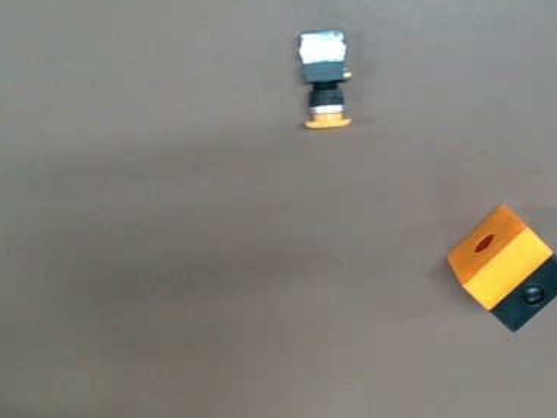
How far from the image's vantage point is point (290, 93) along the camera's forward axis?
1.674ft

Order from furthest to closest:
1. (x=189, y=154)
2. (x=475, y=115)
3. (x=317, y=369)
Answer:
(x=317, y=369), (x=189, y=154), (x=475, y=115)

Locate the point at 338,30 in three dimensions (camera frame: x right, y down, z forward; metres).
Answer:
(0.051, -0.147, 0.490)

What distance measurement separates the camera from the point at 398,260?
54.1 cm

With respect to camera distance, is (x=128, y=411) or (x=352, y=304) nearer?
(x=352, y=304)

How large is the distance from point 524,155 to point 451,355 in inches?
8.20

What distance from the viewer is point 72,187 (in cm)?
55.1

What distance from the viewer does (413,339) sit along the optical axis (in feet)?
1.839

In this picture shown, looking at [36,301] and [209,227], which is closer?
[209,227]

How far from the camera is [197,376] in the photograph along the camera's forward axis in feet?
1.946

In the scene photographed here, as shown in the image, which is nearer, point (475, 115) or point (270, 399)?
point (475, 115)

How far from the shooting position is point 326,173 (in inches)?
20.69

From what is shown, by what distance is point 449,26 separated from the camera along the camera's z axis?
48.3cm

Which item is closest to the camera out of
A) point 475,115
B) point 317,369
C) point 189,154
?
point 475,115

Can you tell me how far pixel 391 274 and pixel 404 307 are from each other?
0.037 m

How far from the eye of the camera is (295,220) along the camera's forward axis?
540mm

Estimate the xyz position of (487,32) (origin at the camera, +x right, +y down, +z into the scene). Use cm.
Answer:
(17.4, -14.7, 48.1)

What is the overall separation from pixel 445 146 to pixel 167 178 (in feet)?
0.823

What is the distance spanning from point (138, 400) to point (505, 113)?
458 millimetres

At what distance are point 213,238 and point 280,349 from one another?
0.429 feet

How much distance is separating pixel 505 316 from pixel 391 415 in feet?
0.615

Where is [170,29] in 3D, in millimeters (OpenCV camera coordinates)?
(-89, -149, 506)

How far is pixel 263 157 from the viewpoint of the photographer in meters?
0.527
